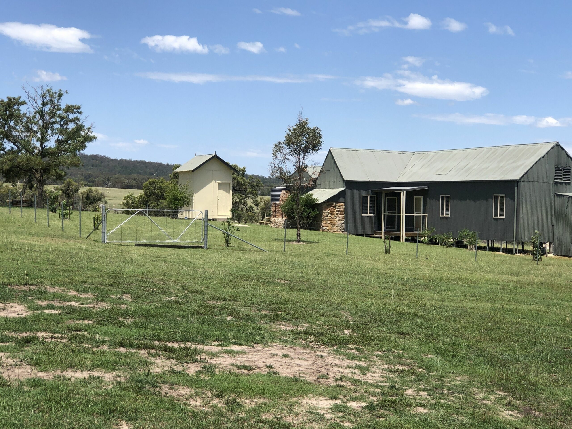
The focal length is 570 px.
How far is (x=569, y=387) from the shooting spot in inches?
305

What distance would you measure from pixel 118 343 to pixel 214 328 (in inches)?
75.8

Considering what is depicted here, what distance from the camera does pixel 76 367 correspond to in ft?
23.0

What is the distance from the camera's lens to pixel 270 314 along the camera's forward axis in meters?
11.3

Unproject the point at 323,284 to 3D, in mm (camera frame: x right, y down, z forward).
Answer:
(1039, 1945, 15758)

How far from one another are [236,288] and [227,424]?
8.31 meters

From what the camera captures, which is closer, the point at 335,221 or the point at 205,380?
the point at 205,380

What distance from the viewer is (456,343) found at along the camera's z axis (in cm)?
981

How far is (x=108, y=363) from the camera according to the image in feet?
23.7

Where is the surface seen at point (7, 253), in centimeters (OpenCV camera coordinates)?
(-825, 115, 1681)

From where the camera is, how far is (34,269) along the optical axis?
14094 mm

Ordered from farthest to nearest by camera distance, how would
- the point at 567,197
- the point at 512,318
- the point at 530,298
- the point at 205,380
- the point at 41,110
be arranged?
the point at 41,110
the point at 567,197
the point at 530,298
the point at 512,318
the point at 205,380

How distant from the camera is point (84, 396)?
606cm

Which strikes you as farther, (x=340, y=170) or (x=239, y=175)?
(x=239, y=175)

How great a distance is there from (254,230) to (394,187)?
38.2ft

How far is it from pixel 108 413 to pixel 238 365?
235cm

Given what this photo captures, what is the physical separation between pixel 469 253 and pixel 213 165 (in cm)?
2421

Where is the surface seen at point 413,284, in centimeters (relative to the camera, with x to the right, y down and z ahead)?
(375, 207, 1673)

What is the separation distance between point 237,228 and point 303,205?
14487 millimetres

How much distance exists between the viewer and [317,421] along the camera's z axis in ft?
19.8

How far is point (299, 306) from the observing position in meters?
12.3

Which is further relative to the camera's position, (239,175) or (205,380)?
(239,175)

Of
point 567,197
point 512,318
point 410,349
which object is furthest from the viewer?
point 567,197
